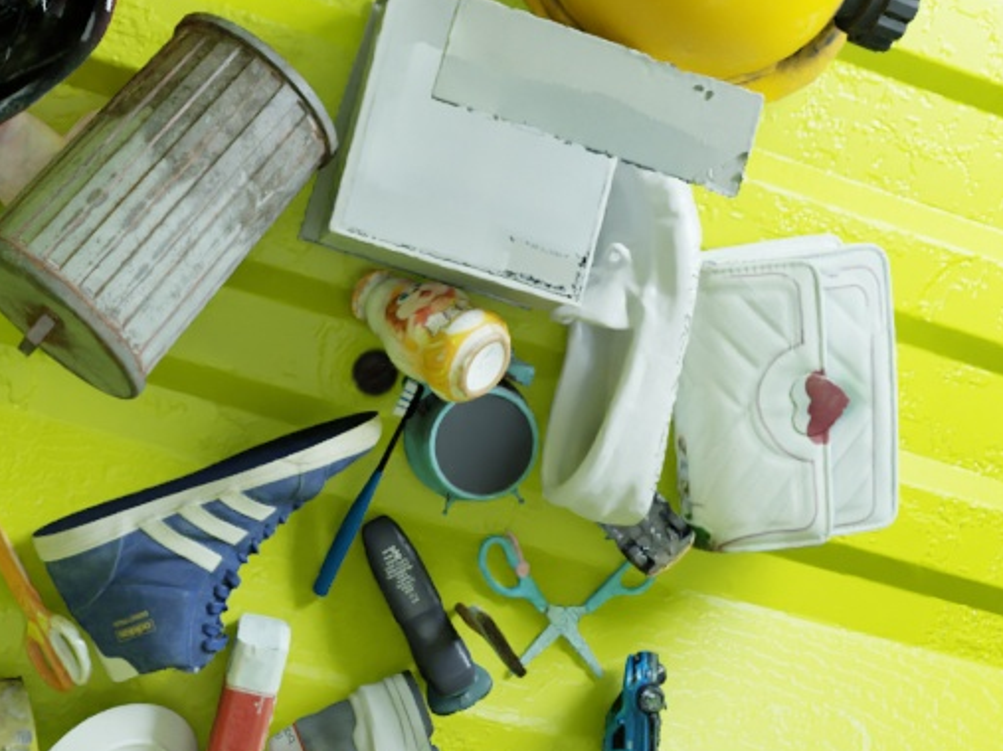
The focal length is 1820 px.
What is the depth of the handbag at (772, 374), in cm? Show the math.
Edge pixels: (780, 238), (780, 550)
Actual span parallel to the image plane: about 20.8 cm
Span in pixels = 550 - 238 = 312 px
Depth = focal length * actual span / span in pixels = 1820 * 20.8 / 312 = 121.3 cm
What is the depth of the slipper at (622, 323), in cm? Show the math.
Edge pixels: (656, 173), (583, 518)
Actual span parallel to the image plane: about 22.6 cm
Span in pixels = sqrt((656 - 583)^2 + (518 - 173)^2) = 353 px
Depth = focal length * actual span / span in pixels = 1820 * 22.6 / 353 = 116.5 cm
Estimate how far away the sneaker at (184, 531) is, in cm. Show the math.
Edge pixels: (37, 557), (379, 431)
Actual span parallel to the image plane: about 23.2 cm
Span in pixels = sqrt((379 - 37)^2 + (557 - 431)^2) = 364 px
Depth = focal length * actual span / span in pixels = 1820 * 23.2 / 364 = 116.0 cm
